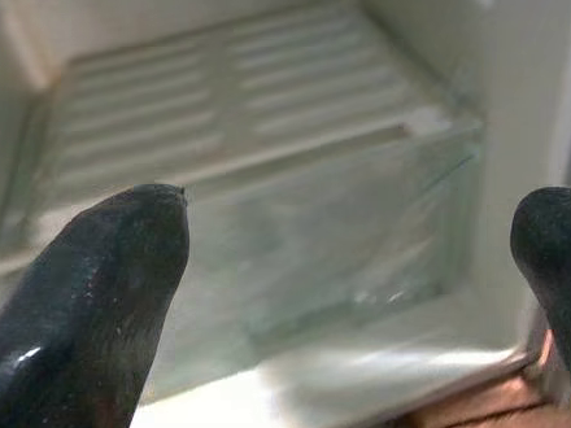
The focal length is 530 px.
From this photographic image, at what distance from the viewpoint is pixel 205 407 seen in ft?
1.687

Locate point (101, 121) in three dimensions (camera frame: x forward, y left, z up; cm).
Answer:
(44.5, 15.1, 7.7)

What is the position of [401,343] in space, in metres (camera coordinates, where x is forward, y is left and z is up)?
(0.530, -0.118, -0.130)

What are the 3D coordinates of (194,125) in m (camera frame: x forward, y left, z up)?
(0.421, 0.071, 0.071)

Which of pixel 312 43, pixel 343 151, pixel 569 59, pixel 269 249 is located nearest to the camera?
pixel 569 59

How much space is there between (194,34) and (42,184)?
240 millimetres

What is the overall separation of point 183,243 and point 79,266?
3.6 cm

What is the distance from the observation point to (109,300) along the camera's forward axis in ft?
0.225

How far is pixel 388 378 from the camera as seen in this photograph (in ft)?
1.667

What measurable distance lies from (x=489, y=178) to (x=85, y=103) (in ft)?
1.183

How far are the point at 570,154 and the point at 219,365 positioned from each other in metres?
0.364

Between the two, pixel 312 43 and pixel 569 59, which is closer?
pixel 569 59

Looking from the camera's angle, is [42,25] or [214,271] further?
[42,25]

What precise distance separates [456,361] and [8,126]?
0.456 metres

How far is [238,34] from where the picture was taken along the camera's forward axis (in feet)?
1.764

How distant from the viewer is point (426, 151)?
414mm

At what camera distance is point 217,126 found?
0.416 metres

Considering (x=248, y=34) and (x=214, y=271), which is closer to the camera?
(x=214, y=271)

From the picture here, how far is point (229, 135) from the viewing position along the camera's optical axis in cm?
40.5

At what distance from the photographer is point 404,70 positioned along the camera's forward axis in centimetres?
44.4

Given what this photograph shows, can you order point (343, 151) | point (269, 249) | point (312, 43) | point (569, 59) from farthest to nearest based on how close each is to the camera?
point (312, 43) > point (269, 249) > point (343, 151) > point (569, 59)

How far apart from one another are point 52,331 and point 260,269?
15.67 inches

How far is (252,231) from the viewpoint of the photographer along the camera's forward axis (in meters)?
0.425
